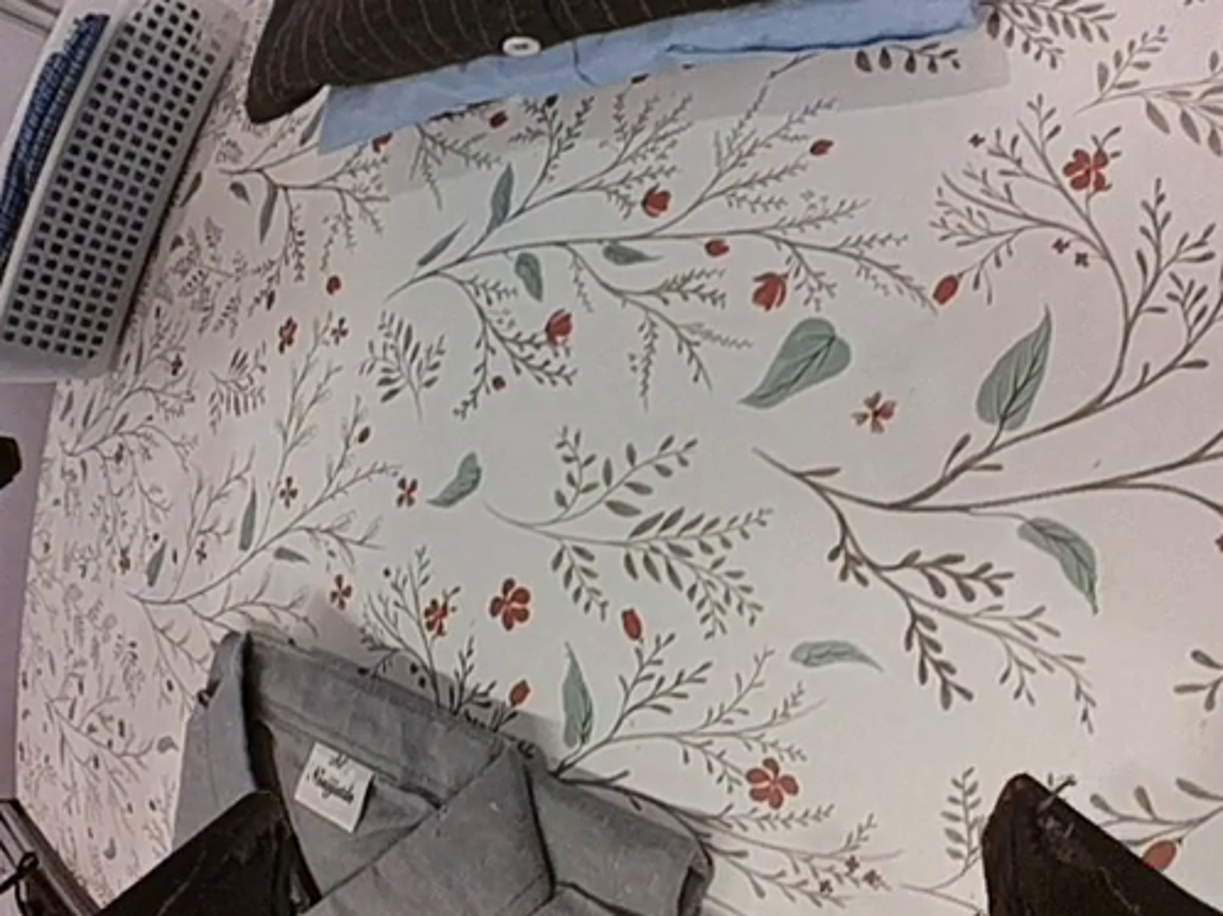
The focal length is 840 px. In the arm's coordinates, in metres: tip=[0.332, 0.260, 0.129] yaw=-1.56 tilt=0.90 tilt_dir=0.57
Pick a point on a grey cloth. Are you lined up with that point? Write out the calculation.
Grey cloth: pixel (489, 885)
Going straight down, the gripper lands at: (910, 733)
Gap right in the image ≈ -0.119 m
Gap up in the image ≈ -0.047 m
Image right, in the arm's axes = (cos(yaw), sin(yaw)) = (cos(-1.56), sin(-1.56)) = (0.011, -1.000)
Image up, in the arm's axes = (-sin(yaw), cos(yaw)) = (1.000, 0.011)
Move = gap right × image right + gap up × image up = -0.119 × (0.011, -1.000) + (-0.047) × (1.000, 0.011) = (-0.048, 0.118) m
New position = tip + move = (0.332, 0.260) + (-0.048, 0.118) = (0.284, 0.378) m
Length of the move = √((-0.048)² + 0.118²) = 0.127 m
Lined up (within 0.02 m)? 0.127 ≥ 0.02, so no
